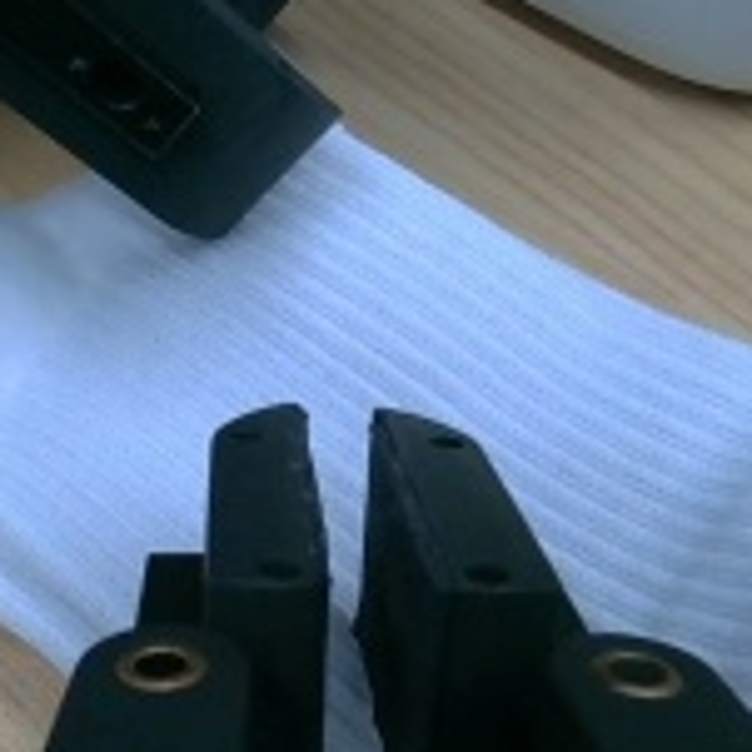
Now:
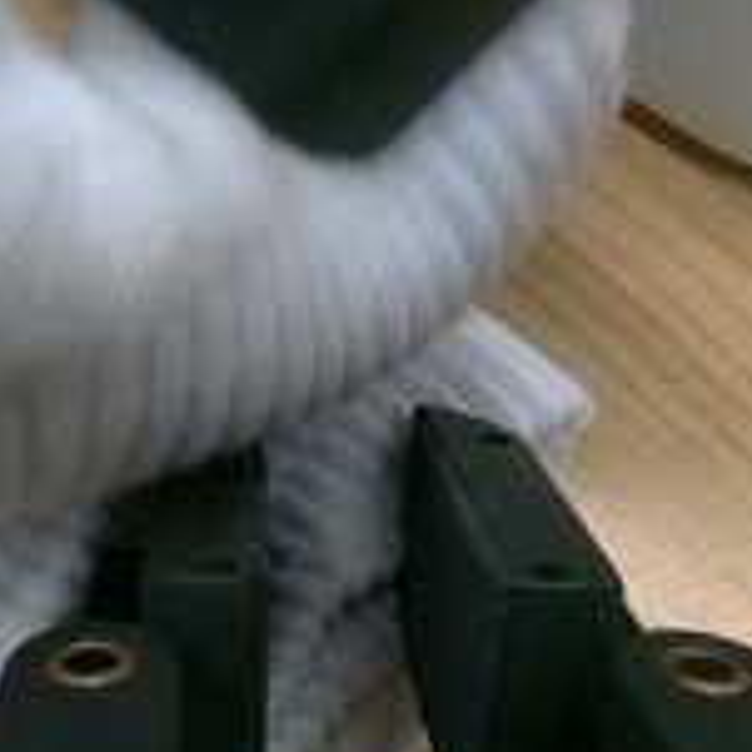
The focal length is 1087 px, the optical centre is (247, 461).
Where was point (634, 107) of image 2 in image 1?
[586, 43]
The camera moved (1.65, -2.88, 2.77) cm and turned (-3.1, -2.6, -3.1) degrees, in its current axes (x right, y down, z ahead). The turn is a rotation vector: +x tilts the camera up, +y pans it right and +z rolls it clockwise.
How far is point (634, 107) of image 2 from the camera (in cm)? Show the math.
Match in image 1: (586, 43)
Lens distortion: small
With the camera's turn undone = (586, 43) rotated by (3.1, 2.6, 3.1) degrees = (674, -12)
Disparity in y = -12 - 107 = -119 px
Pixels from centre = -12 - 461 = -473 px
Depth = (focal length * move down - pixels from centre * move ahead) / disparity = (1087 * (-2.88) - (-473) * 2.77) / (-119) = (-3130.56 - (-1310.21)) / (-119) = -1820.35 / (-119) = 15.3 cm
